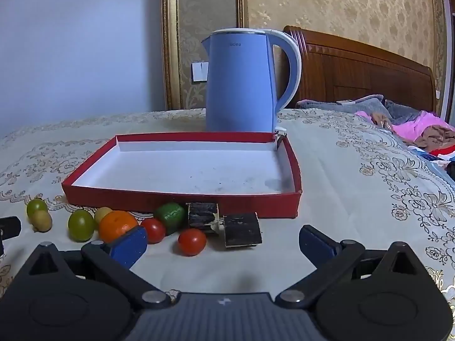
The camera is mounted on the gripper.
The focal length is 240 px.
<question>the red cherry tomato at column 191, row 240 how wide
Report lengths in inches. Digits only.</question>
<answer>1.1</answer>
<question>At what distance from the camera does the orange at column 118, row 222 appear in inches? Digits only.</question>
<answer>8.6</answer>
